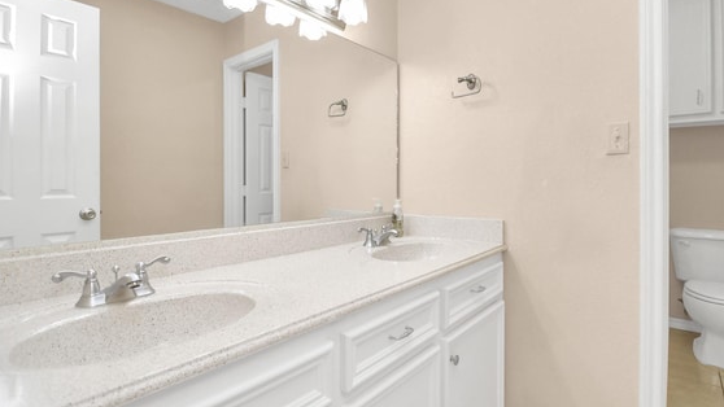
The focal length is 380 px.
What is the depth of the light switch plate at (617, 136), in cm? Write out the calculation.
Endpoints: (617, 123), (617, 155)
Real size: about 11.7 cm
Size in the image = 155 - 123 = 32 px
Distance from the camera = focal length * real size / size in the image = 380 * 11.7 / 32 = 138.9 cm
